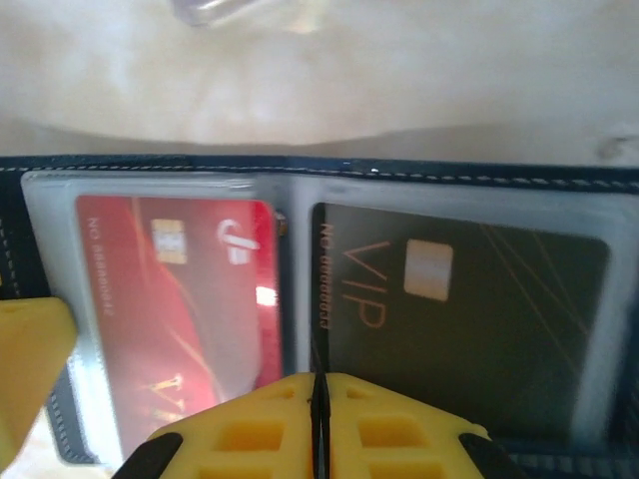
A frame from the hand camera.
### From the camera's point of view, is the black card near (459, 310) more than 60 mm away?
Yes.

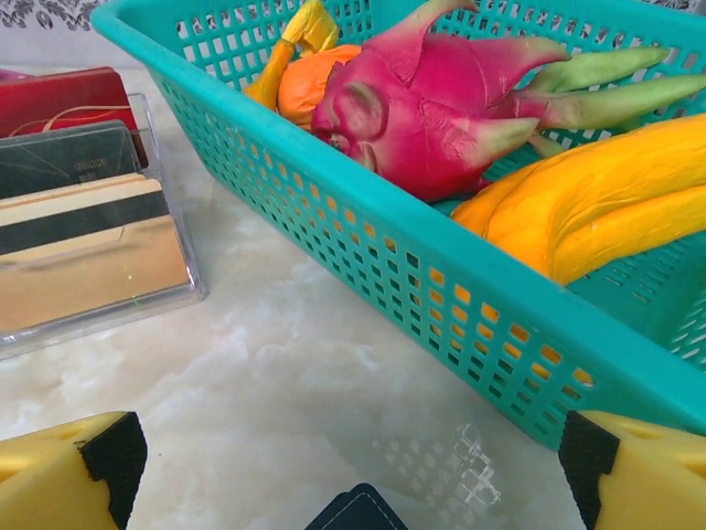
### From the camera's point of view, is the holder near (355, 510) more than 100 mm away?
Yes.

